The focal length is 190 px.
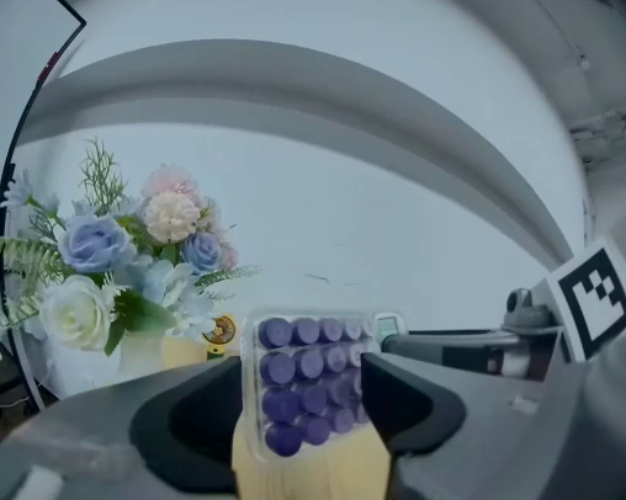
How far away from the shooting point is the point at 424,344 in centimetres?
11.2

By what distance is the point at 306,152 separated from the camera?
44.3cm

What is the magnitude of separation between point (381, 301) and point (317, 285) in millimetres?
192

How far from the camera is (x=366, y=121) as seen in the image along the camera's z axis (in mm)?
470

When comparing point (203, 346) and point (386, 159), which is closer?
point (203, 346)

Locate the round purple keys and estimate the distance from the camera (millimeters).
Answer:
[300,373], 80 millimeters

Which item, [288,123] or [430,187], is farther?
[430,187]

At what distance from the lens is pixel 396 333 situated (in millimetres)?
153

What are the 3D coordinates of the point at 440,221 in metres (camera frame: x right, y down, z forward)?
(0.399, -0.094, 0.525)

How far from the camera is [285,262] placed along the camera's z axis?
0.445 meters

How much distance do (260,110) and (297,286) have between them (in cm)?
47.3

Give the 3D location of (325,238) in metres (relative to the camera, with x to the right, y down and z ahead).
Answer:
(0.032, -0.029, 0.462)

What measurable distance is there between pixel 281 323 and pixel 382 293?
1.521 feet

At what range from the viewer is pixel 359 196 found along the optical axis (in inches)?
18.65

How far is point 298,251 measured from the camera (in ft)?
1.478

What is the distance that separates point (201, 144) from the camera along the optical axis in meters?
0.392

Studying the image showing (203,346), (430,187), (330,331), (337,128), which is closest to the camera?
(330,331)

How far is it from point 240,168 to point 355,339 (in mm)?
449
